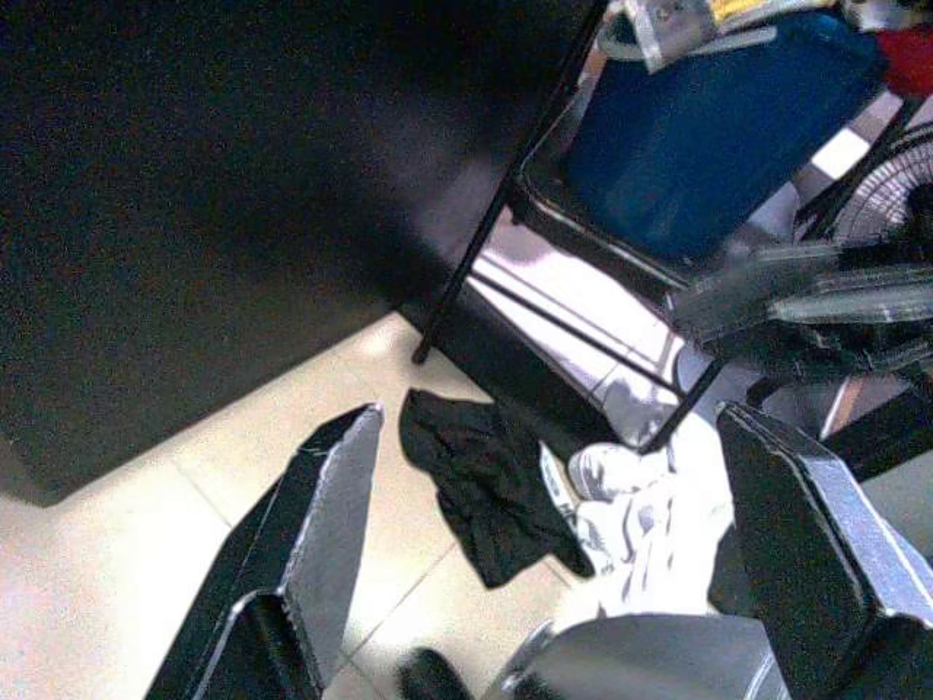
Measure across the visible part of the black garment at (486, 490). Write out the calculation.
True size ≈ 16.3 cm
Edge pixels: (444, 516), (538, 460)
Size in the image = √((538 − 444)² + (516 − 460)²) = 109 px
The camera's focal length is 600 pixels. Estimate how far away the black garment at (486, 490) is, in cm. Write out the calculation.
Depth = focal length × true size ÷ size in the image = 600 × 16.3 ÷ 109 = 89.7 cm
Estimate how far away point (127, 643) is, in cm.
60.1
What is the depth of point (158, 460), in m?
0.72
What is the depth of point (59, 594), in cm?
60.4
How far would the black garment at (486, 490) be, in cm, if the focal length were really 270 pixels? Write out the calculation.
Depth = focal length × true size ÷ size in the image = 270 × 16.3 ÷ 109 = 40.4 cm
